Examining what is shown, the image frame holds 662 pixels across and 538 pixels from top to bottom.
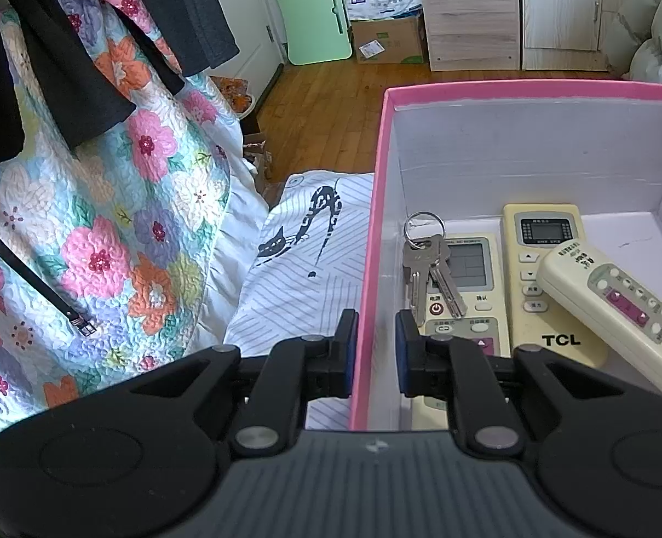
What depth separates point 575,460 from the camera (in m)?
0.051

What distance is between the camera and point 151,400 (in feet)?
0.233

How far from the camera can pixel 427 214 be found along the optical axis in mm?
260

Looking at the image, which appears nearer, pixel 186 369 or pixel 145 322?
pixel 186 369

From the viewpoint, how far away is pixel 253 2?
1.748 metres

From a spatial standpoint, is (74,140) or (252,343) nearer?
(252,343)

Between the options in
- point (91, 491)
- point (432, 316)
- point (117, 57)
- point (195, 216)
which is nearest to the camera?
point (91, 491)

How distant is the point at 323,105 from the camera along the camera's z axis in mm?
1778

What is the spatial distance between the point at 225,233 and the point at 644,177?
957mm

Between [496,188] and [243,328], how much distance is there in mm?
184

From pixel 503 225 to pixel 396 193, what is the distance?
0.279ft

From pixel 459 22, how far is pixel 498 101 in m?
1.722

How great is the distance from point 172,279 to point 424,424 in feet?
2.669

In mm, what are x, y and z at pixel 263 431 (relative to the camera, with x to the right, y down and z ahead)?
(-12, 28, 66)

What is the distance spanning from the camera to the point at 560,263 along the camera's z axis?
179 mm

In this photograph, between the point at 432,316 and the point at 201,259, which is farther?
the point at 201,259

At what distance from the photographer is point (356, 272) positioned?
264mm

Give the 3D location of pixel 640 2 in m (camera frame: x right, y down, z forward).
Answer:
(0.853, -0.730, 0.716)

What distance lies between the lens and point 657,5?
647mm

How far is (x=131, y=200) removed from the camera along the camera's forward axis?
31.67 inches

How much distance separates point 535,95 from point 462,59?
1785mm

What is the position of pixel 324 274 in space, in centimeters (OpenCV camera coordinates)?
(-0.4, 0.4, 27.0)

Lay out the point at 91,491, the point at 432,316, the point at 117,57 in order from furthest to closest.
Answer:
1. the point at 117,57
2. the point at 432,316
3. the point at 91,491
